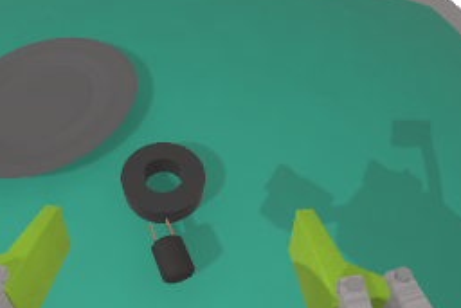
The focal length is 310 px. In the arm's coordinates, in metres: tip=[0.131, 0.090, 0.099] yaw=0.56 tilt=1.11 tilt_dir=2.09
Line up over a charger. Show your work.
Charger: at (172, 258)
Spot straight below the gripper: (176, 300)
Error right in the image ~ -0.005 m
Error up in the image ~ 0.023 m
Image right, in the arm's axes = (cos(yaw), sin(yaw)) = (cos(0.56), sin(0.56)) = (0.847, 0.531)
Image up, in the arm's axes = (-sin(yaw), cos(yaw)) = (-0.531, 0.847)
Move = error right * image right + error up * image up = -0.005 * (0.847, 0.531) + 0.023 * (-0.531, 0.847) = (-0.016, 0.017) m
Target = tip + move = (0.131, 0.090) + (-0.016, 0.017) = (0.115, 0.107) m
Length of the move = sqrt((-0.016)**2 + 0.017**2) = 0.023 m
Lined up already (within 0.02 m)? 0.023 >= 0.02, so no
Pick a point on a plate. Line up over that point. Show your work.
Plate: at (42, 107)
Spot straight below the gripper: (176, 300)
Error right in the image ~ -0.155 m
Error up in the image ~ 0.178 m
Image right, in the arm's axes = (cos(yaw), sin(yaw)) = (cos(0.56), sin(0.56)) = (0.847, 0.531)
Image up, in the arm's axes = (-sin(yaw), cos(yaw)) = (-0.531, 0.847)
Move = error right * image right + error up * image up = -0.155 * (0.847, 0.531) + 0.178 * (-0.531, 0.847) = (-0.226, 0.068) m
Target = tip + move = (0.131, 0.090) + (-0.226, 0.068) = (-0.095, 0.158) m
Length of the move = sqrt((-0.226)**2 + 0.068**2) = 0.236 m
Lined up already (within 0.02 m)? 0.236 >= 0.02, so no
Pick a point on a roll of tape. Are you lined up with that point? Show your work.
Roll of tape: at (159, 163)
Spot straight below the gripper: (176, 300)
Error right in the image ~ -0.019 m
Error up in the image ~ 0.109 m
Image right, in the arm's axes = (cos(yaw), sin(yaw)) = (cos(0.56), sin(0.56)) = (0.847, 0.531)
Image up, in the arm's axes = (-sin(yaw), cos(yaw)) = (-0.531, 0.847)
Move = error right * image right + error up * image up = -0.019 * (0.847, 0.531) + 0.109 * (-0.531, 0.847) = (-0.074, 0.082) m
Target = tip + move = (0.131, 0.090) + (-0.074, 0.082) = (0.057, 0.172) m
Length of the move = sqrt((-0.074)**2 + 0.082**2) = 0.110 m
Lined up (within 0.02 m)? 0.110 >= 0.02, so no
